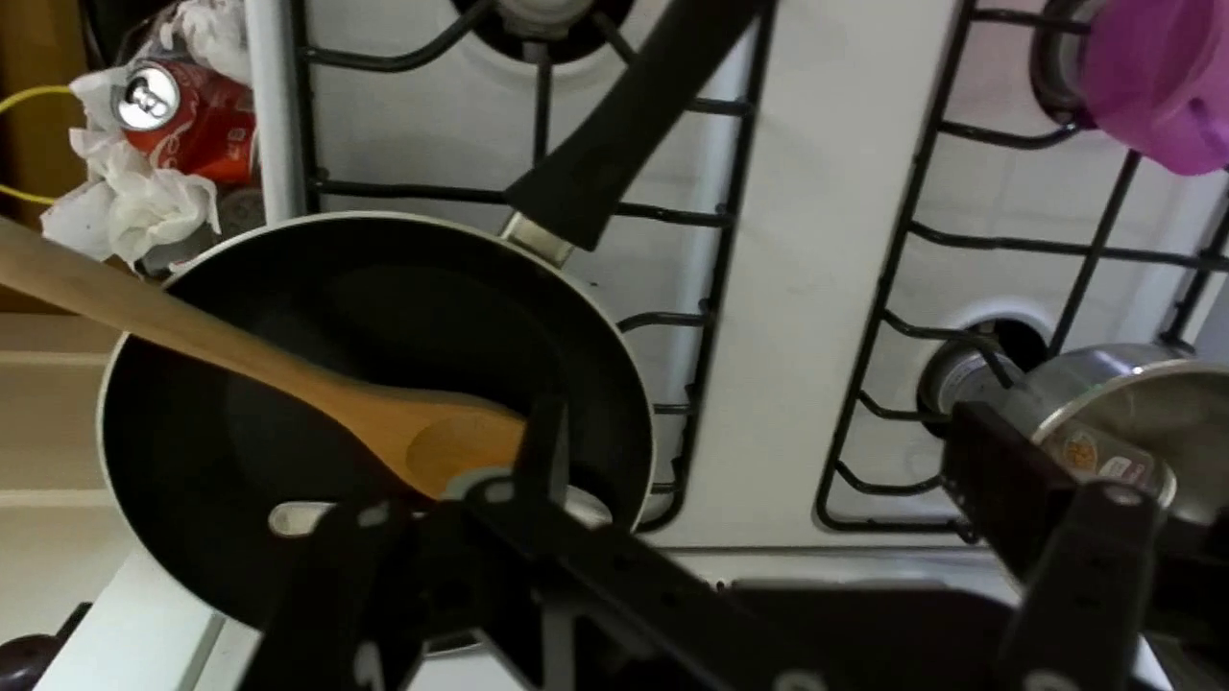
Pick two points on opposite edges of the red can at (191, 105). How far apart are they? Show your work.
Real span: about 8.1 cm
Opposite edges: (176, 168), (201, 66)
Apparent span = sqrt((201 - 176)^2 + (168 - 66)^2) = 105 px
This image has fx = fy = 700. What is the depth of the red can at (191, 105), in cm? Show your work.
Distance from the camera = focal length * real span / apparent span = 700 * 8.1 / 105 = 54.0 cm
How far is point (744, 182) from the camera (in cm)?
39.4
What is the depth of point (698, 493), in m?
0.483
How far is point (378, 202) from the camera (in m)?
0.379
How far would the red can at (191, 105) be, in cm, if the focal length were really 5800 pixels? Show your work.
Distance from the camera = focal length * real span / apparent span = 5800 * 8.1 / 105 = 447.4 cm
